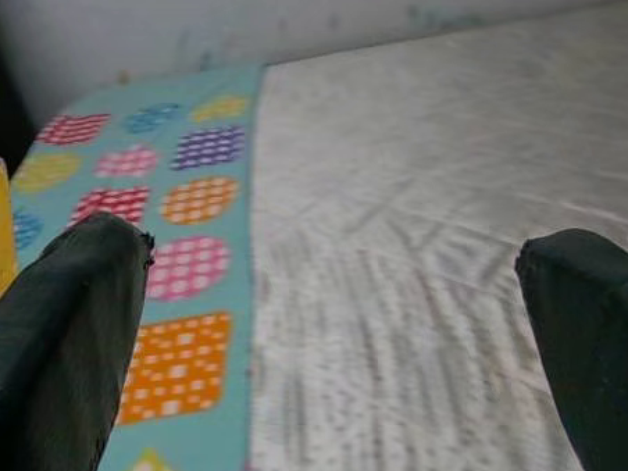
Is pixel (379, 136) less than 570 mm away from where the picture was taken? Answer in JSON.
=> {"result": false}
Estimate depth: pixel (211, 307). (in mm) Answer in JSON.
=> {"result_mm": 679}
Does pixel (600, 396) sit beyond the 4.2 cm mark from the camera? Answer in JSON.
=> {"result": true}
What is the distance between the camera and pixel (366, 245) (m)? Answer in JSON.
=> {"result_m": 0.726}
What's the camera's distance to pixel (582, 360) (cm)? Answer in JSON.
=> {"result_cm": 8.5}
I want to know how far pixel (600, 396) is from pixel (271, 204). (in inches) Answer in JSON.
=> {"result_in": 30.1}
